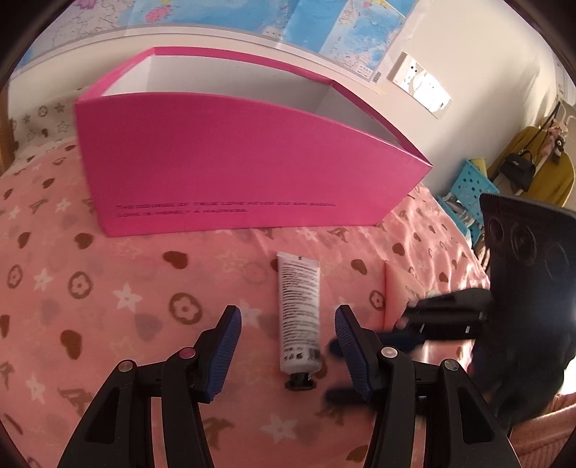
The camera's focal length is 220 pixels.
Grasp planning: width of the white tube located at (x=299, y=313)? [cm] 2.6
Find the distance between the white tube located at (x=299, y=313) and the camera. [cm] 13.6
